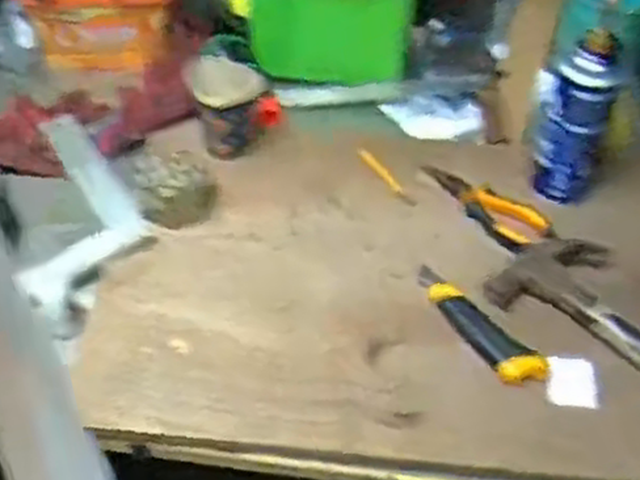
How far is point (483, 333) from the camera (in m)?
0.821
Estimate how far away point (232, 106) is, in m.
0.956
